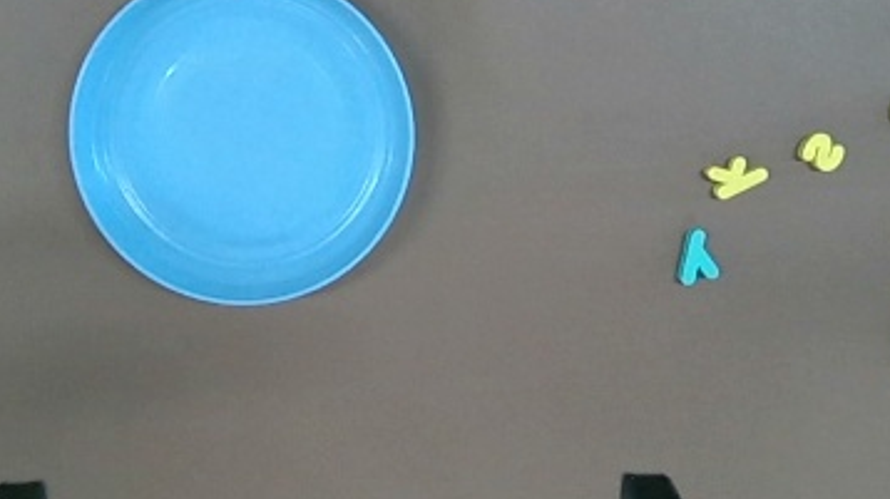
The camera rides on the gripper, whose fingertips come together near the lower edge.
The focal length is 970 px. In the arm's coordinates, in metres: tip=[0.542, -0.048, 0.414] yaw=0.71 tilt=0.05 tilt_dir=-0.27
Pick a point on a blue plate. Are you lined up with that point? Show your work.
Blue plate: at (239, 98)
Spot straight below the gripper: (366, 150)
Gap right in the picture: about -0.074 m
Gap up in the picture: about 0.033 m
Picture right, in the arm's axes = (cos(yaw), sin(yaw)) = (cos(0.71), sin(0.71)) = (0.758, 0.652)
Picture up, in the arm's axes = (-sin(yaw), cos(yaw)) = (-0.652, 0.758)
Move = gap right * picture right + gap up * picture up = -0.074 * (0.758, 0.652) + 0.033 * (-0.652, 0.758) = (-0.078, -0.023) m
New position = tip + move = (0.542, -0.048) + (-0.078, -0.023) = (0.464, -0.071) m
Length of the move = sqrt((-0.078)^2 + (-0.023)^2) = 0.081 m
Lined up (within 0.02 m)? 0.081 >= 0.02, so no
